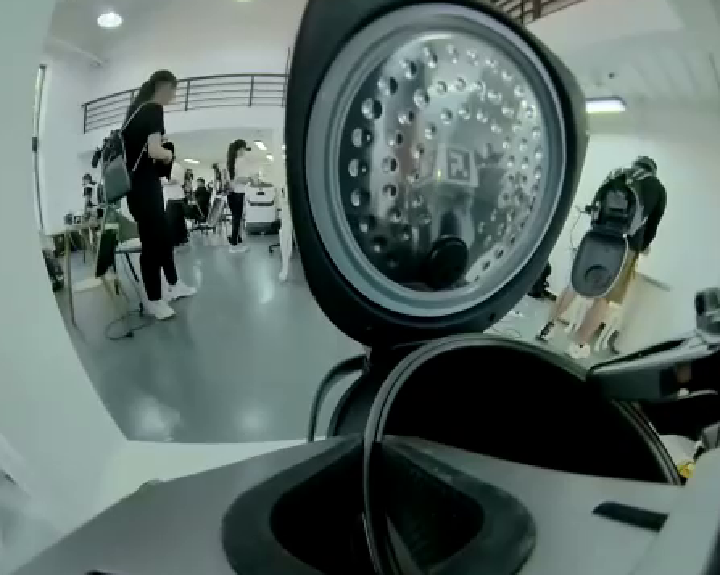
Operator: Tell me the distance between the camera and the spot at (543, 263). Round it.
Robot: 9 in
Operator: Can you tell how much farther the camera is from the spot at (213, 409) than from the spot at (216, 451)? Round it.
Robot: 26 in
Operator: please estimate depth for the spot at (271, 332)
Round it.
Robot: 61 in
Operator: The spot at (401, 343) — depth? Round it.
Robot: 8 in
Operator: Is the spot at (242, 430) less than 20 in out from the lens? Yes or no?
Robot: No
Operator: If I'm looking through this camera, how far away is the spot at (285, 400)? Round it.
Robot: 41 in
Operator: Please give distance of the spot at (271, 332) from the spot at (216, 451). Round it.
Robot: 53 in
